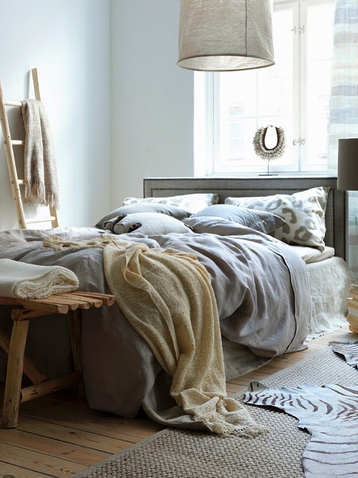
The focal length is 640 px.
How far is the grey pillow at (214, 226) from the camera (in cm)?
349.2
